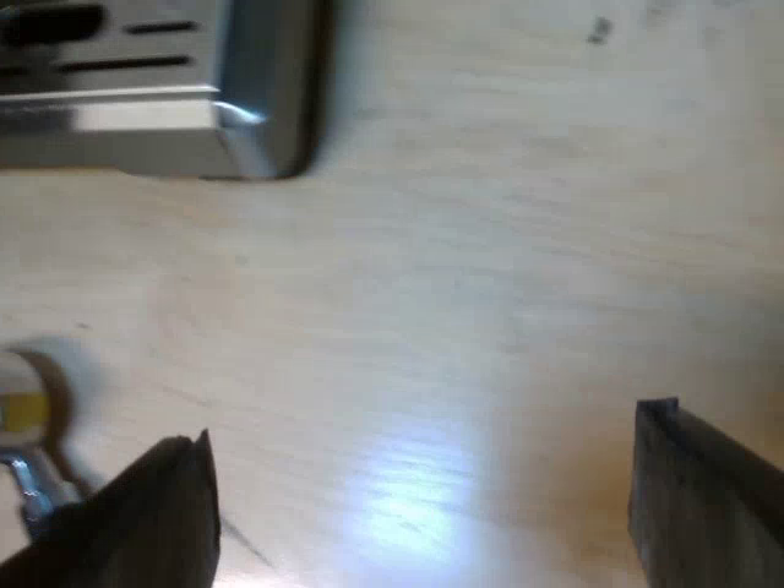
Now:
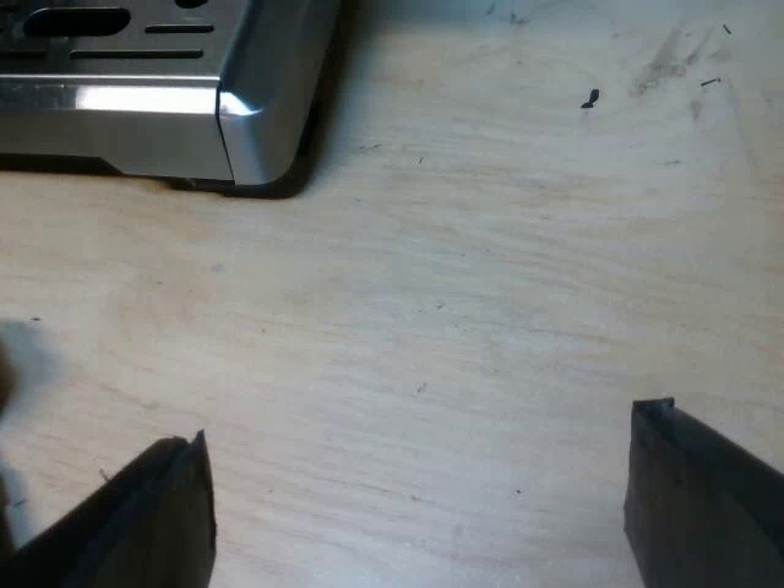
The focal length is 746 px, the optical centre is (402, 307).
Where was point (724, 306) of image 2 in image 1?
[736, 267]
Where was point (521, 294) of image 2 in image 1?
[536, 267]
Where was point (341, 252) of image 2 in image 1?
[357, 234]
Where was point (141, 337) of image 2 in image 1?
[184, 337]
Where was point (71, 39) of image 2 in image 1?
[49, 47]
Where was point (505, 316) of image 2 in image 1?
[522, 292]
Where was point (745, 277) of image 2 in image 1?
[758, 233]
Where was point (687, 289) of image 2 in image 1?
[700, 250]
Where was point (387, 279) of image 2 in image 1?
[405, 261]
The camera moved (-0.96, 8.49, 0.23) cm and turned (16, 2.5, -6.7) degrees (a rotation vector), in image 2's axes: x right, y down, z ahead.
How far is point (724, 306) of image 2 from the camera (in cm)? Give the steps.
Same point in image 1: (736, 267)
Lens distortion: small
Corrected for the turn = (736, 267) rotated by (-16, -2.5, 6.7) degrees = (697, 515)
Disparity in y = 515 − 306 = 209 px
Pixels from centre = 515 − 307 = 208 px
Depth = (focal length × move down − pixels from centre × move ahead) ÷ disparity = (746 × 8.49 − 208 × 0.23) ÷ 209 = (6333.54 − 47.84) ÷ 209 = 6285.7 ÷ 209 = 30.1 cm
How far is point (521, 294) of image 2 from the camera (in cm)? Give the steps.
Same point in image 1: (536, 267)
Lens distortion: small
Corrected for the turn = (536, 267) rotated by (-16, -2.5, 6.7) degrees = (497, 492)
Disparity in y = 492 − 294 = 198 px
Pixels from centre = 492 − 307 = 185 px
Depth = (focal length × move down − pixels from centre × move ahead) ÷ disparity = (746 × 8.49 − 185 × 0.23) ÷ 198 = (6333.54 − 42.55) ÷ 198 = 6290.99 ÷ 198 = 31.8 cm
